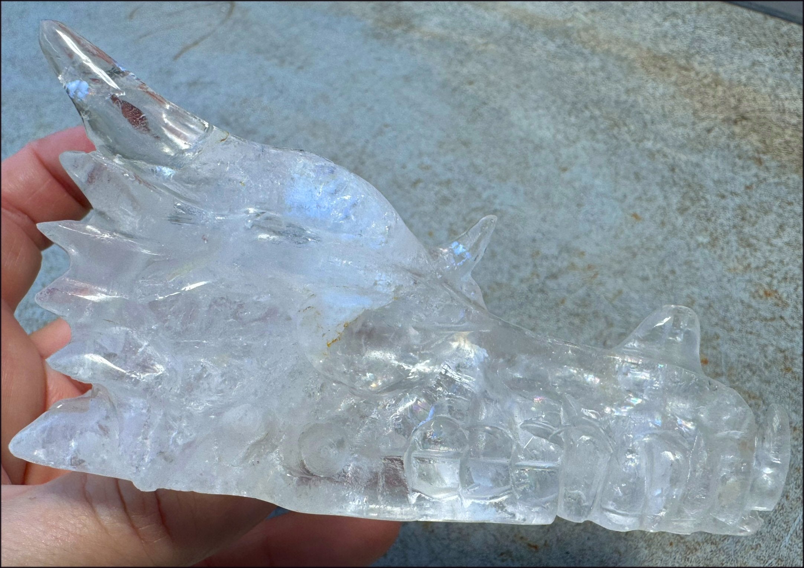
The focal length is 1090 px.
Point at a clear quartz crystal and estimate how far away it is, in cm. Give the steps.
Pixel: (353, 347)
Edges: (43, 229), (769, 505)
Size in the image = sqrt((769 - 43)^2 + (505 - 229)^2) = 777 px
True size: about 13.7 cm
Distance = focal length * true size / size in the image = 1090 * 13.7 / 777 = 19.2 cm
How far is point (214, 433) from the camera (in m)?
0.192
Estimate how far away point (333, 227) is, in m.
0.191
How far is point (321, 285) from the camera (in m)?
0.190
